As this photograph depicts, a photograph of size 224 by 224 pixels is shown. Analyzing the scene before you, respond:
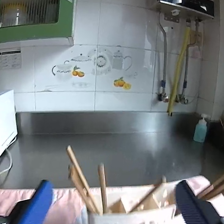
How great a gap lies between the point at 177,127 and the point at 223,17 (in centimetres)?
76.0

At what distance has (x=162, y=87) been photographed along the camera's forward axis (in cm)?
107.0

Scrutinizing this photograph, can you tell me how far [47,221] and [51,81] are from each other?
2.423ft

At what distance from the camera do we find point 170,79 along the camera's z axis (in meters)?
1.071

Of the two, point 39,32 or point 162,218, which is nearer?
point 162,218

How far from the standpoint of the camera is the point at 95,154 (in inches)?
31.06

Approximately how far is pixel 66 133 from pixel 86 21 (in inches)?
24.46

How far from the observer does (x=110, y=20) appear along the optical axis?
3.076 feet

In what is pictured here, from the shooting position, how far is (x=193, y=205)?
84 millimetres

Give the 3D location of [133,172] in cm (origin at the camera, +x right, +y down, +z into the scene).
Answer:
(8.0, 22.2, 66.1)

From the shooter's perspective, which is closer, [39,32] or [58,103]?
[39,32]

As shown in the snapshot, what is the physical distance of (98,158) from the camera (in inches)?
29.74

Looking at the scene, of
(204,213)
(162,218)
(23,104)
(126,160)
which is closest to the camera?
(204,213)

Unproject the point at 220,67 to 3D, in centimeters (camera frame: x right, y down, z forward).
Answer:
(62.6, -27.5, 94.0)

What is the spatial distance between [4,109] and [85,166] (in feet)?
1.466

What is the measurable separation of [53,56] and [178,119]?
82.4 centimetres

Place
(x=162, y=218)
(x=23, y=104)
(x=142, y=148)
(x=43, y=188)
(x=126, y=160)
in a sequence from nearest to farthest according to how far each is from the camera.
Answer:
(x=43, y=188)
(x=162, y=218)
(x=126, y=160)
(x=142, y=148)
(x=23, y=104)

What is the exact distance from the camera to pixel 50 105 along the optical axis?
3.253 feet

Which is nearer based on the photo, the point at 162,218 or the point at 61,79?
the point at 162,218

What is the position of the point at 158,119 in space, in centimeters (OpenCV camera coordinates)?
(27.9, 4.4, 110.7)

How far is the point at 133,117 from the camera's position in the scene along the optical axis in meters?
1.076

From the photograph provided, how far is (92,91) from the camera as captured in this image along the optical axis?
1.019m

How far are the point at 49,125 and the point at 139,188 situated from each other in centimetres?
77.7
